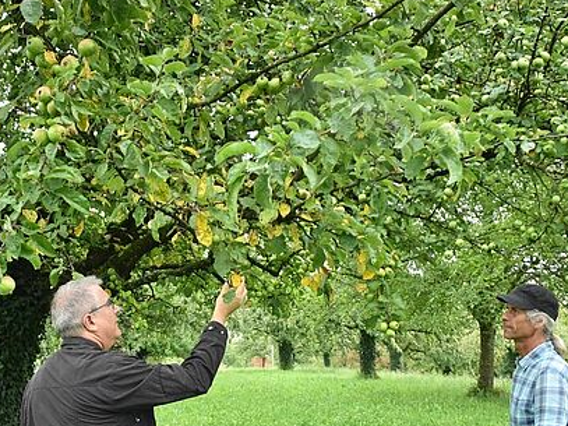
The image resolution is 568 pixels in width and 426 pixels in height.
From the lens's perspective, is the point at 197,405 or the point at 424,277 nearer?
the point at 424,277

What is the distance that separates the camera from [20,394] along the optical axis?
898 centimetres

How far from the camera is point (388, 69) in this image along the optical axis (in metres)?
2.91

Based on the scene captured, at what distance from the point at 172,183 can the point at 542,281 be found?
10666 millimetres

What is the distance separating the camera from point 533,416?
153 inches

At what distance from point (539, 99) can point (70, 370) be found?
403 centimetres

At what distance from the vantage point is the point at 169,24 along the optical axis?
5304 mm

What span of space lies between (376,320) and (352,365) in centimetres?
6094

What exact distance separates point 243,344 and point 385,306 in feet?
213

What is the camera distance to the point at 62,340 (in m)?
3.37

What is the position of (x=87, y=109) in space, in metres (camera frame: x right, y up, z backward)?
(-0.91, 0.48, -3.34)

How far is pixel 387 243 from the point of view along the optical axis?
507cm

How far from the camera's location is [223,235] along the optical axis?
3319mm

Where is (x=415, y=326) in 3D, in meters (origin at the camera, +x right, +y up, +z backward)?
(4.43, -3.82, -24.41)

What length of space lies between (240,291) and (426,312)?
1563cm

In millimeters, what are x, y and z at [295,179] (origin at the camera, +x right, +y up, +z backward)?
(52, 157, -3409)

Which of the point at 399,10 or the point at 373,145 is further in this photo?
the point at 399,10

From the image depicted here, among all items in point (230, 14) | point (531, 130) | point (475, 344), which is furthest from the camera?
point (475, 344)

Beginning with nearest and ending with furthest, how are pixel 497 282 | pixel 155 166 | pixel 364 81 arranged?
pixel 364 81
pixel 155 166
pixel 497 282

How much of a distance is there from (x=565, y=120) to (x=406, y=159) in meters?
2.98

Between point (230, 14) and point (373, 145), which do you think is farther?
point (230, 14)

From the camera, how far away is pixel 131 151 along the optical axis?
3.14 meters

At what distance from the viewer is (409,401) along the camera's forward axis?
22.0m
